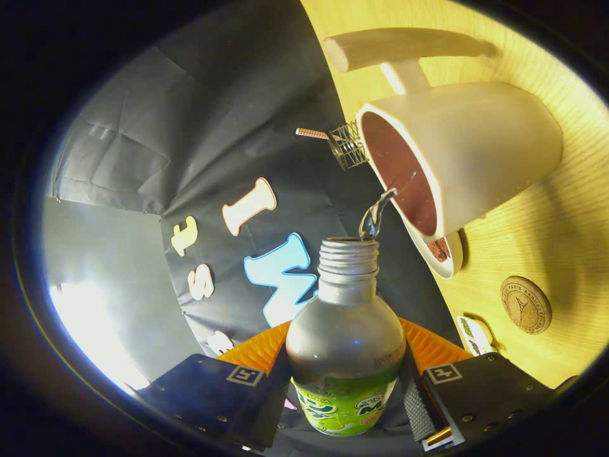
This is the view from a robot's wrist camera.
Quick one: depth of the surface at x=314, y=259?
66.9 centimeters
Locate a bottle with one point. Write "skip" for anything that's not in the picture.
x=345, y=343
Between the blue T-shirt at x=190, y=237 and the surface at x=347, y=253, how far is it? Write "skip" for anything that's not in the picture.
skip
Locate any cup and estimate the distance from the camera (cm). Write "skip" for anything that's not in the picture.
x=473, y=152, 4.2 centimeters
